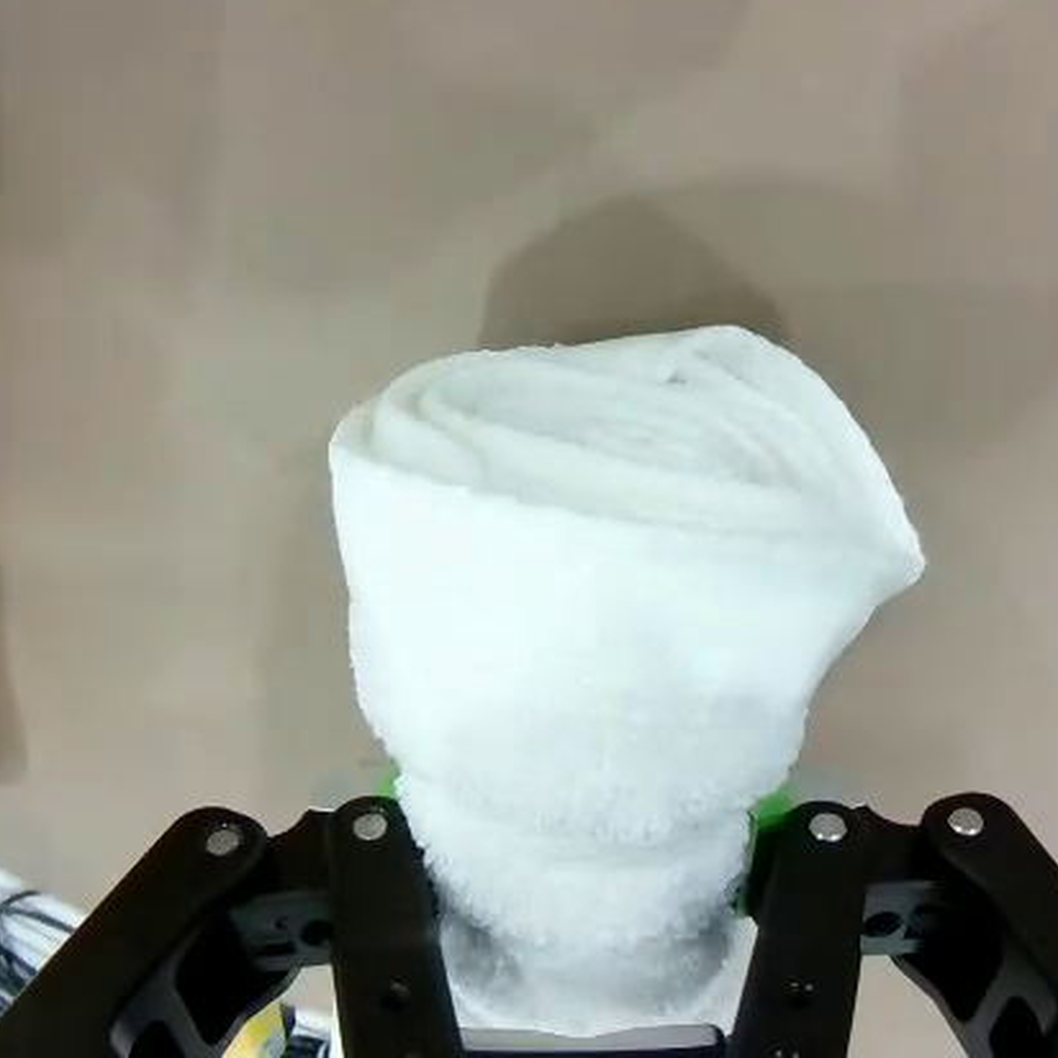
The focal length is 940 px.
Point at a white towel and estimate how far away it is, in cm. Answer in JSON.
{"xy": [622, 545], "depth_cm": 9.6}
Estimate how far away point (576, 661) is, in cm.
9.9
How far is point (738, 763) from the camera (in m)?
0.10
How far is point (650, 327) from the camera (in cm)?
16.1
